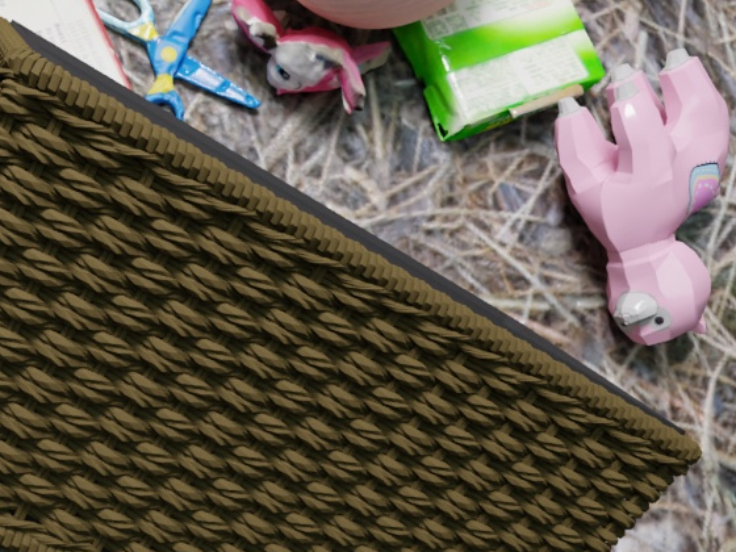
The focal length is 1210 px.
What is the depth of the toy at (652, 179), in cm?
71.1
